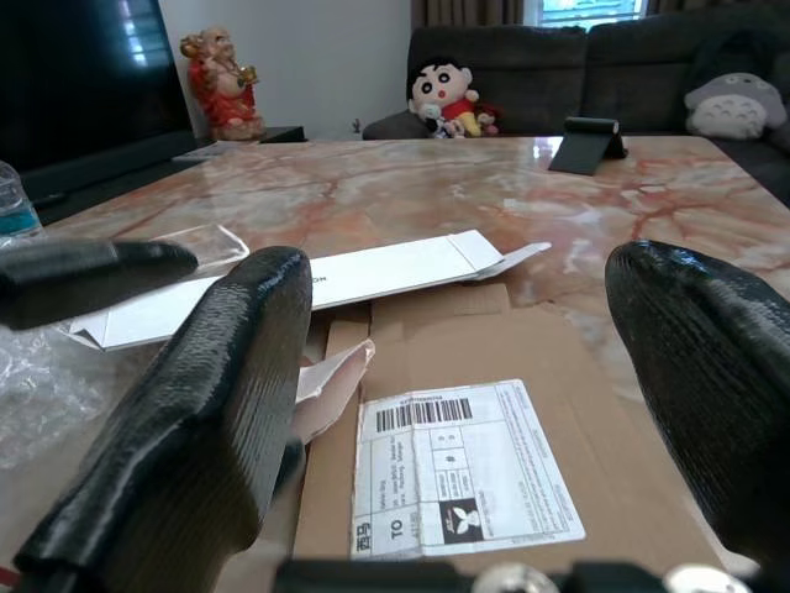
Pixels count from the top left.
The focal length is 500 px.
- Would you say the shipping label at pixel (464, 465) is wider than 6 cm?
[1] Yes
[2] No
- 1
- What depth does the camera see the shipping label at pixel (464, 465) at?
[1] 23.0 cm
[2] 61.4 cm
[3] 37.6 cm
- 1
